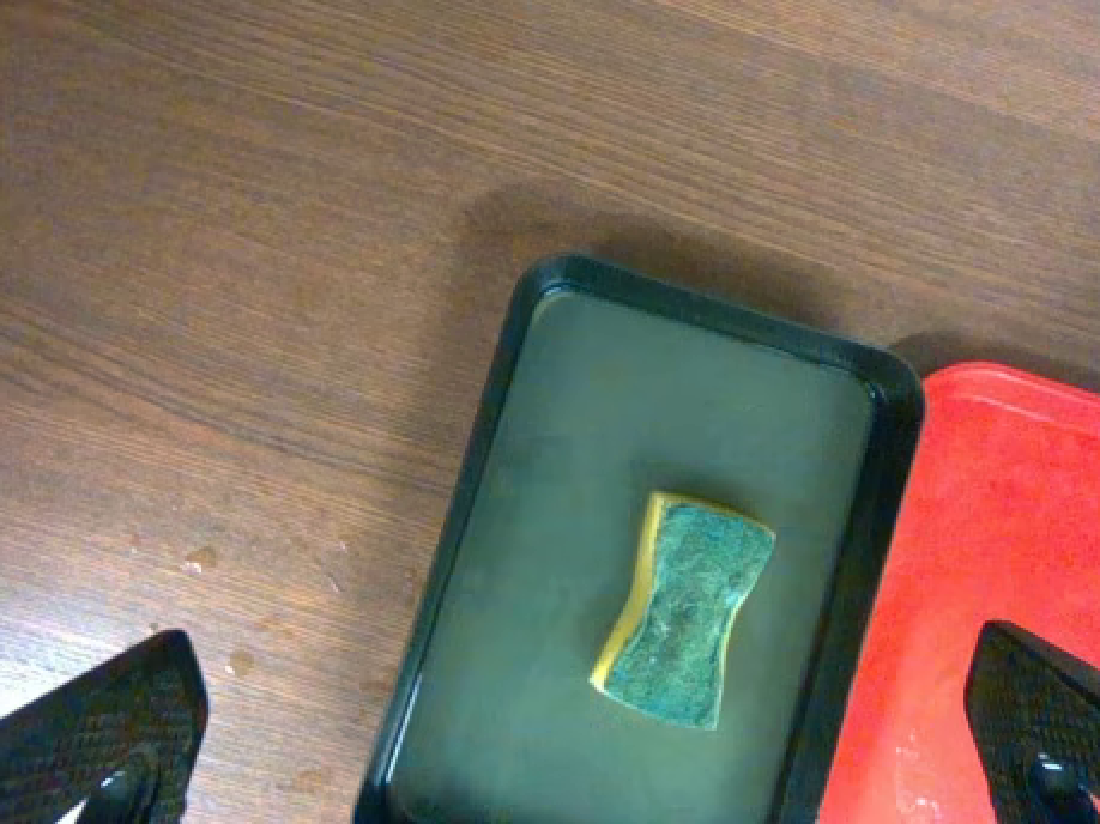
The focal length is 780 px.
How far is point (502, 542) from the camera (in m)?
0.362
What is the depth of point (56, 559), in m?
0.352
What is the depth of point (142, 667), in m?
0.083
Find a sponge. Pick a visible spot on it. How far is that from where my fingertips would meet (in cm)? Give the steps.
Where the fingertips would meet: pixel (583, 669), depth ≈ 9.5 cm
Sponge: pixel (703, 549), depth ≈ 34.4 cm
Forward = object depth - fingertip depth = 34.4 - 9.5 = 24.9 cm
Right of the fingertips ≈ 5.1 cm
Down from the fingertips ≈ 3.5 cm
Distance = √(forward² + right² + down²) = √(24.9² + 5.1² + 3.5²) = 25.7 cm
